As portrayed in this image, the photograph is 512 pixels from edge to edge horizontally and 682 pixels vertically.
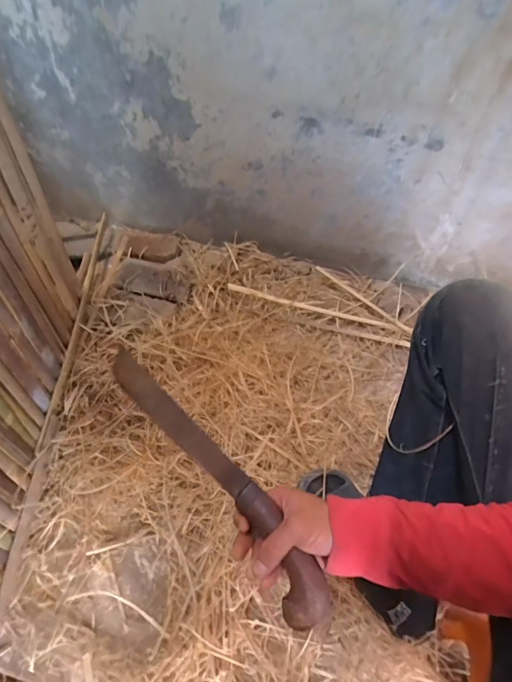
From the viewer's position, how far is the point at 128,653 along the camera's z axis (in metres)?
0.63

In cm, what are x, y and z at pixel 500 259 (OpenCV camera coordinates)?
(63.3, -21.1, 104.9)

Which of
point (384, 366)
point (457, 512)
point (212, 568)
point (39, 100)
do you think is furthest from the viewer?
point (39, 100)

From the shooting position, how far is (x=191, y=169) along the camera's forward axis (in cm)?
111.9

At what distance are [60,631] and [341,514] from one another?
0.52m

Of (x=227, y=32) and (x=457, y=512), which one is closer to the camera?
(x=457, y=512)

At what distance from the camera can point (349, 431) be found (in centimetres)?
85.9

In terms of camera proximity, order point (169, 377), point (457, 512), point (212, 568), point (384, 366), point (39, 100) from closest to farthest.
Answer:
point (457, 512) < point (212, 568) < point (169, 377) < point (384, 366) < point (39, 100)

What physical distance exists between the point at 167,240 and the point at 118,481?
739 mm

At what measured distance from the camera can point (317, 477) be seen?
75.0 cm

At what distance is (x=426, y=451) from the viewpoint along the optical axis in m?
0.55

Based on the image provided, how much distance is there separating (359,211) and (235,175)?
0.35 meters

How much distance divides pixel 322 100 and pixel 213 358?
0.69m

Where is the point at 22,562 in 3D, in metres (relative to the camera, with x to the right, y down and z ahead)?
(-0.396, 0.375, 0.688)

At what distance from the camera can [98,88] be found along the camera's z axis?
1028 mm

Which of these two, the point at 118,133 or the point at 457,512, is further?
the point at 118,133

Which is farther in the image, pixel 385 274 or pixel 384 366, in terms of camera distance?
pixel 385 274

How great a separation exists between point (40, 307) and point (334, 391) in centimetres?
63.9

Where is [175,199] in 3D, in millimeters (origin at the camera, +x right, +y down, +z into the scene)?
(-240, -421, 1206)

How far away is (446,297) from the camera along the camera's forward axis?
0.51m

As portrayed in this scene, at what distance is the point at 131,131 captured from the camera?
1086 millimetres

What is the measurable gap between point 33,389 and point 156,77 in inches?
30.79

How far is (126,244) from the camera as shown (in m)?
1.15
